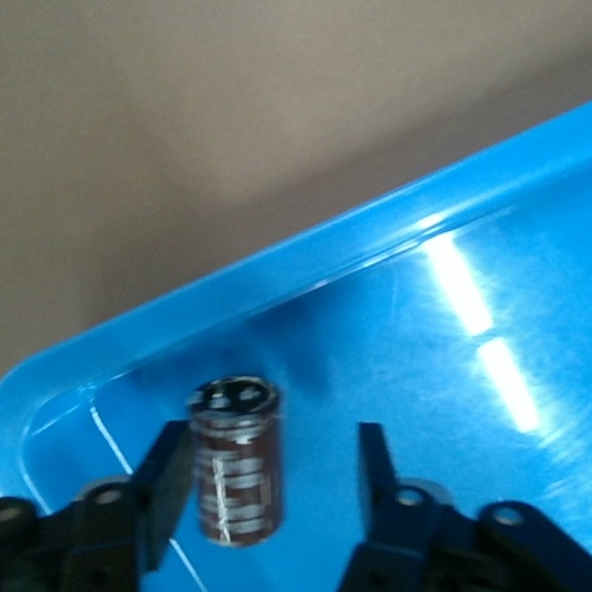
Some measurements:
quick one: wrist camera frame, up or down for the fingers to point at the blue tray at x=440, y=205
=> Up.
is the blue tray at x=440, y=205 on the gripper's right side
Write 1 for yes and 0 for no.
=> 1
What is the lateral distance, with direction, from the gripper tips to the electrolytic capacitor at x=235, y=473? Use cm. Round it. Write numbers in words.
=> Left: one centimetre.
